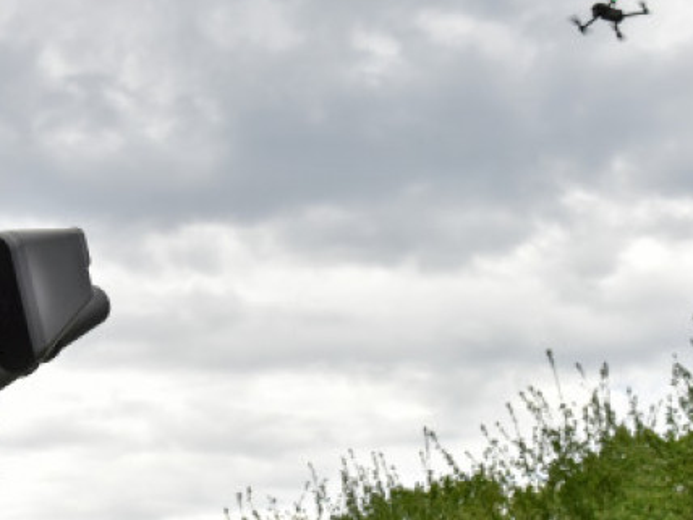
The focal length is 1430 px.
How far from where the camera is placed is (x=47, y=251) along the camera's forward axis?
415 cm

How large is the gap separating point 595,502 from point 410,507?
6.73 m

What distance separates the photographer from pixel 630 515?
79.6 feet

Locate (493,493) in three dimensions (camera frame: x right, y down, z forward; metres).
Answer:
(2.75, 4.39, 27.02)

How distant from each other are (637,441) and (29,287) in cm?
2376

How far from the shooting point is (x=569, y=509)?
26186 mm

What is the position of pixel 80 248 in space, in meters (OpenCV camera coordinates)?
(-0.84, -0.04, 4.44)

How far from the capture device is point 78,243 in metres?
4.43

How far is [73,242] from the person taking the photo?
439 cm

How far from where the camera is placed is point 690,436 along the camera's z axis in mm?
22938

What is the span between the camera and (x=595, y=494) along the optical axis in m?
27.4

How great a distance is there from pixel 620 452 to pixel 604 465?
39 cm

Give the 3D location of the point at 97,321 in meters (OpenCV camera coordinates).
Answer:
(-0.80, 0.20, 4.55)

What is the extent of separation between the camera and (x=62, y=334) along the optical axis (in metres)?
4.18

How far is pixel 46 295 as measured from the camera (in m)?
4.07
